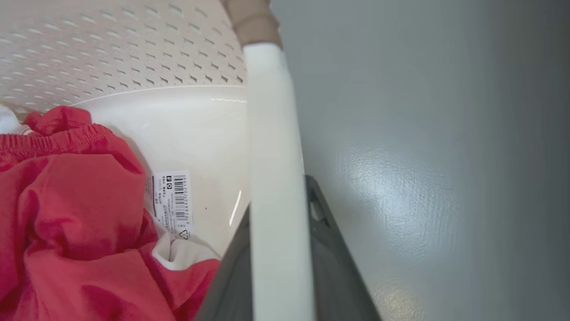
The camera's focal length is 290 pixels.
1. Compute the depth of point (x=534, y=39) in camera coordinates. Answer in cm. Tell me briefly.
Point (x=534, y=39) lies at roughly 21.0 centimeters from the camera.
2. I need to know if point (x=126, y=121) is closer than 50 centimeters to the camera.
Yes
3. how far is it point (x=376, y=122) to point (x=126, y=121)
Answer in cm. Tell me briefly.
Point (x=126, y=121) lies at a distance from point (x=376, y=122) of about 19.8 centimeters.
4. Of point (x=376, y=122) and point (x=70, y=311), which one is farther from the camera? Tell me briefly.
Of point (x=70, y=311) and point (x=376, y=122), the one with the larger depth is point (x=376, y=122).
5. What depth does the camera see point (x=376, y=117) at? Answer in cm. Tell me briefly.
In camera coordinates, point (x=376, y=117) has a depth of 23.0 centimeters.
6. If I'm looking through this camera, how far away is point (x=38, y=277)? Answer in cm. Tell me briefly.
From the viewpoint of this photo, point (x=38, y=277) is 15.3 centimeters away.
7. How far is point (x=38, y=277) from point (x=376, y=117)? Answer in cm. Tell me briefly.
Measured point to point, point (x=38, y=277) and point (x=376, y=117) are 24.7 centimeters apart.
